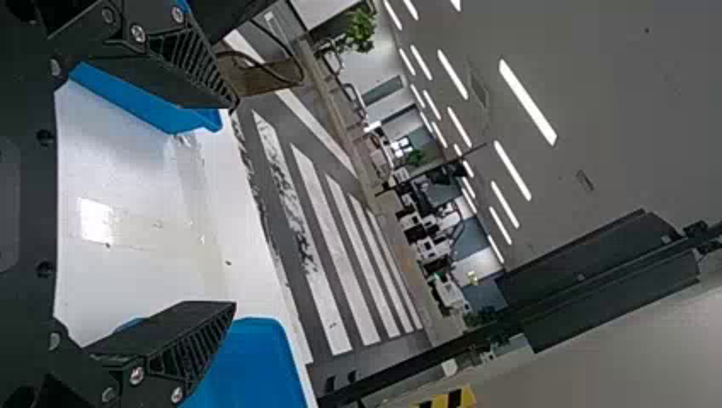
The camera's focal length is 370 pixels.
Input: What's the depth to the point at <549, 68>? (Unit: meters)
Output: 3.69 meters
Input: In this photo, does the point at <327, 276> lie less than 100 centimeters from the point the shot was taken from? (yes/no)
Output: no
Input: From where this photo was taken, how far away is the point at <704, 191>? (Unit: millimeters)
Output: 2488 millimeters
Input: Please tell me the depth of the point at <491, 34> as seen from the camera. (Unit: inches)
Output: 182 inches
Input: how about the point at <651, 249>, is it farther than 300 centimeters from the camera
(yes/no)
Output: no
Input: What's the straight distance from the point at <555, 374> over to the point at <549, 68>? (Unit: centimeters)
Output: 295 centimeters
